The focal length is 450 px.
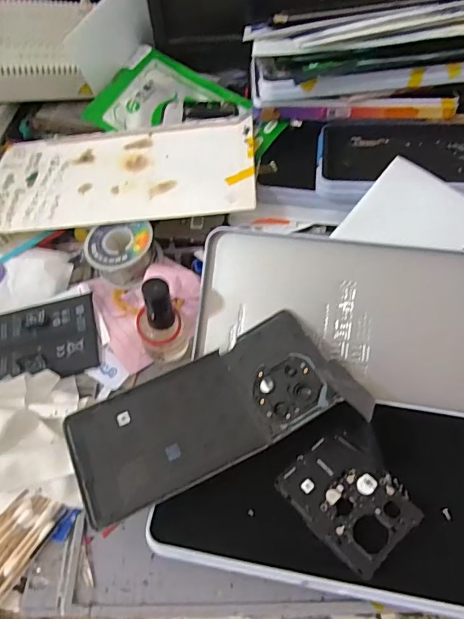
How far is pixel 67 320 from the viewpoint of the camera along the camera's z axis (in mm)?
338

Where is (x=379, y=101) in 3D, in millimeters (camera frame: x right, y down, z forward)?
(129, -182, 391)

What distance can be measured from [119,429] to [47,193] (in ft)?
0.731

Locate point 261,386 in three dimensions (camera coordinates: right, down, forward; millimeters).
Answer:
(18, 48, 277)

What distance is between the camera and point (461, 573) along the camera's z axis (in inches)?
8.66

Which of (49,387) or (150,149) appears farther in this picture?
(150,149)

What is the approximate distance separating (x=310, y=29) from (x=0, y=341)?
34.9cm

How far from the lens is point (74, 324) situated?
336 millimetres

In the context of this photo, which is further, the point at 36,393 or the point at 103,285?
the point at 103,285

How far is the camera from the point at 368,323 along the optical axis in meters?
0.291

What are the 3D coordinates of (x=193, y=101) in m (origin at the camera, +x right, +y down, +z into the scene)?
(-0.036, -0.199, 0.427)

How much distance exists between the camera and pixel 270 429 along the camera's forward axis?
0.261 metres

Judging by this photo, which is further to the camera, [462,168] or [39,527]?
[462,168]

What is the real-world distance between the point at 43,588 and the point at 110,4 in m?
0.459

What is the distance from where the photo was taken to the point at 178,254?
38.1 centimetres

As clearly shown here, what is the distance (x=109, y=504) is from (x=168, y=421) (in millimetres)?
55

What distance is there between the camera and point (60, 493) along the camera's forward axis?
26.5cm

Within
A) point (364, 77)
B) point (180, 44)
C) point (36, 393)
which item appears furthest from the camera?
point (180, 44)

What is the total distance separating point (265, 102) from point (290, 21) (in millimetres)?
64

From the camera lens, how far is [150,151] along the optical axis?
397 millimetres

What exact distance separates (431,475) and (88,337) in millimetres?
243

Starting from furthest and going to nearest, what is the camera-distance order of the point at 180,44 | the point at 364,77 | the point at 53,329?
the point at 180,44 → the point at 364,77 → the point at 53,329

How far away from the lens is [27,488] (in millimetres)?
262
